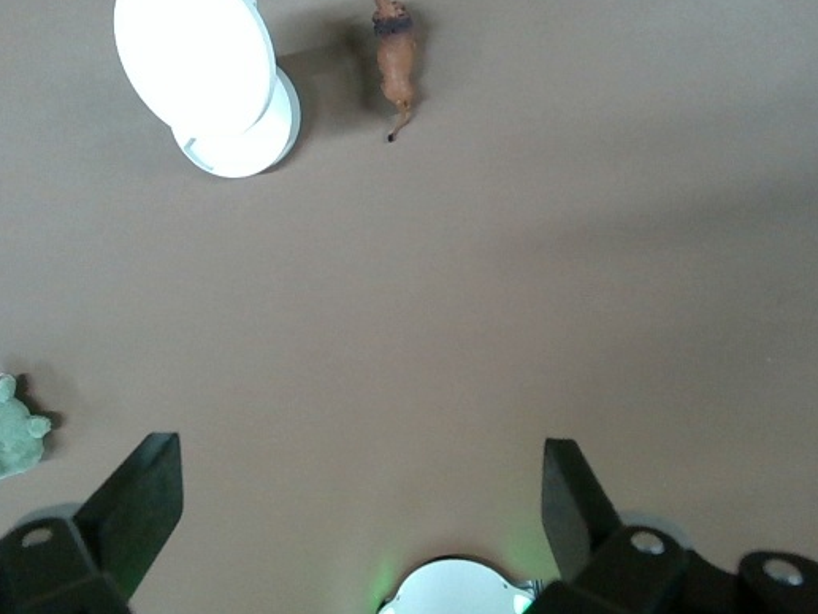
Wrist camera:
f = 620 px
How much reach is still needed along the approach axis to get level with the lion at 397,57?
Still 37.9 centimetres.

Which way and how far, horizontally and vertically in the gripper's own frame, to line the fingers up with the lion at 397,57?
Move 0.6 centimetres right and 18.8 centimetres up.

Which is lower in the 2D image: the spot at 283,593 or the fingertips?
In the 2D image, the spot at 283,593 appears lower than the fingertips.

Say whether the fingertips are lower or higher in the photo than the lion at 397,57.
The fingertips are lower in the photo.

